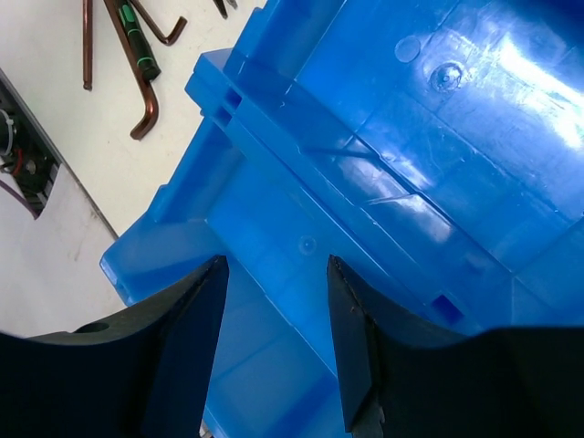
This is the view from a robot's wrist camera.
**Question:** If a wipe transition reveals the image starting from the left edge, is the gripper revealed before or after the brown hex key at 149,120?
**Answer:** after

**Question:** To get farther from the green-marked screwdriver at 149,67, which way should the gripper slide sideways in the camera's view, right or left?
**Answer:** right

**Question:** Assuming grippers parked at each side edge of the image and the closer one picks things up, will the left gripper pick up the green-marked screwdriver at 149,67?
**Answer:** yes

